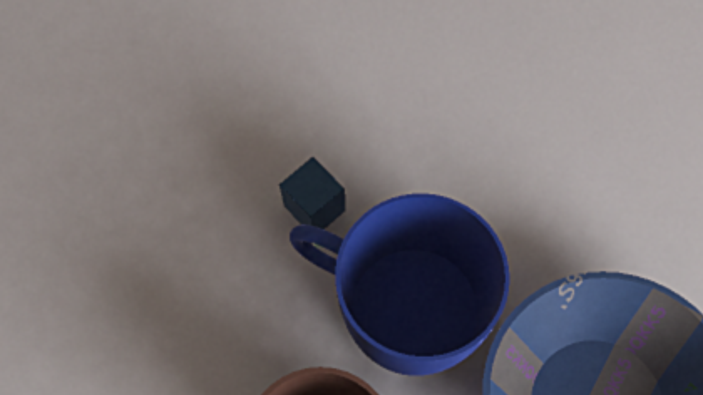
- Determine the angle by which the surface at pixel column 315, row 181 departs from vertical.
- about 90 degrees
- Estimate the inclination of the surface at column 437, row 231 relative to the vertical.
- about 5 degrees
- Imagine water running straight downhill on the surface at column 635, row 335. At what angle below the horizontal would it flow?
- about 51 degrees
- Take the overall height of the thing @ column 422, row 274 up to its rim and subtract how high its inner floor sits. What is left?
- about 8cm
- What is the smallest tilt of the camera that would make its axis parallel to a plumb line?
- about 21 degrees
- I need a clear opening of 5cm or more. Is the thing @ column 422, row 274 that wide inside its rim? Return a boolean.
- true
